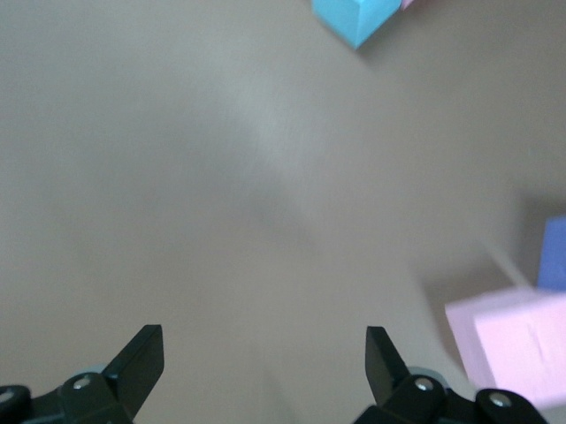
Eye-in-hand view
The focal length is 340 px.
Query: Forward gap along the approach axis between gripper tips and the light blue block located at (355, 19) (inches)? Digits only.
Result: 6.0
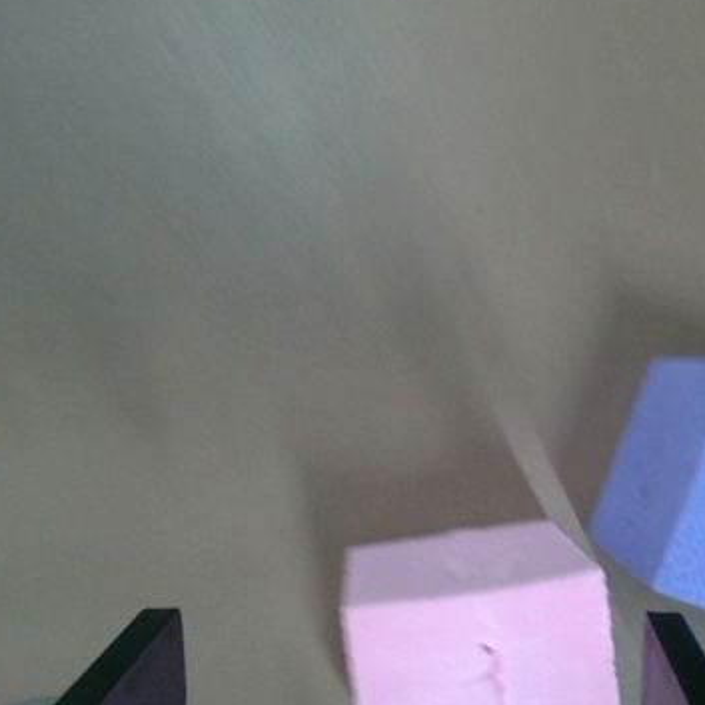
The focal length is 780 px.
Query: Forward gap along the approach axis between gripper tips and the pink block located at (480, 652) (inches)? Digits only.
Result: 0.7
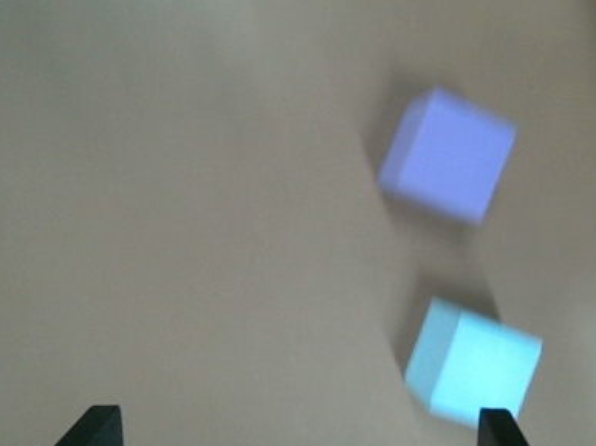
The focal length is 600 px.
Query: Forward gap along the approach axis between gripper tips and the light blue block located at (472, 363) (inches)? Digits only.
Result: 8.4
